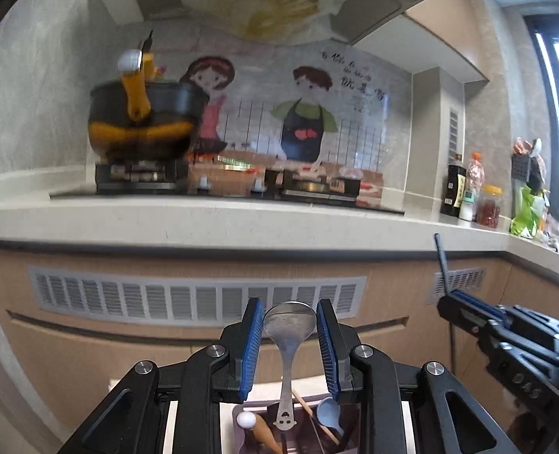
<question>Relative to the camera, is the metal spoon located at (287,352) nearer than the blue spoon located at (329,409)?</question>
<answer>Yep</answer>
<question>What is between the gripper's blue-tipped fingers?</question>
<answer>A shiny metal spoon is between the fingers.</answer>
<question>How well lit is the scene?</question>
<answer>Bright and evenly lit</answer>
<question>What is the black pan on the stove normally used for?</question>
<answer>Cooking food</answer>
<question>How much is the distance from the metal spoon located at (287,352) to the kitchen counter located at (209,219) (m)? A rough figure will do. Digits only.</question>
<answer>0.20</answer>
